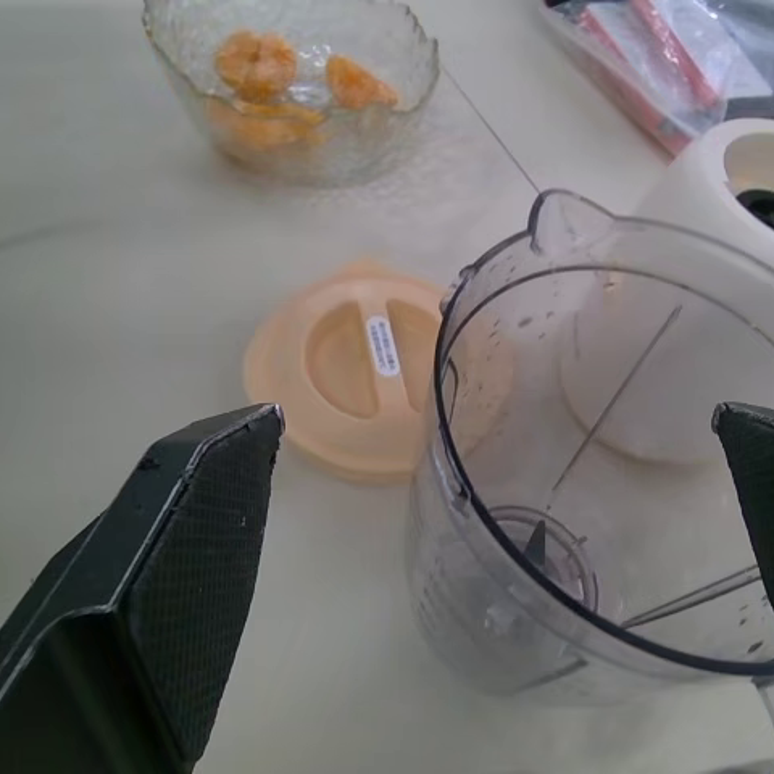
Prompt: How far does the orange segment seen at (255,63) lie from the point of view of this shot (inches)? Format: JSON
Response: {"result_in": 16.2}

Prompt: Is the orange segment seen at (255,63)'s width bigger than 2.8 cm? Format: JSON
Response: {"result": true}

